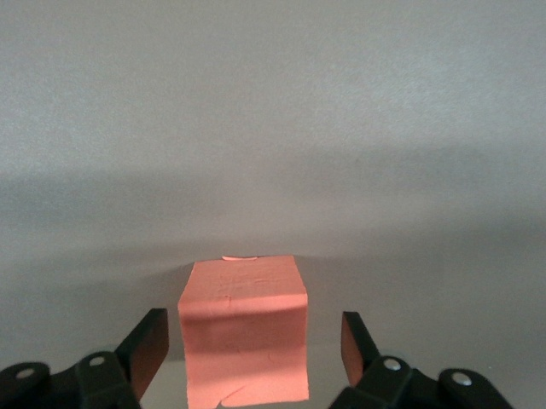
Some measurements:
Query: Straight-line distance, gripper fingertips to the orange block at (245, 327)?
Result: Approximately 1.4 centimeters.
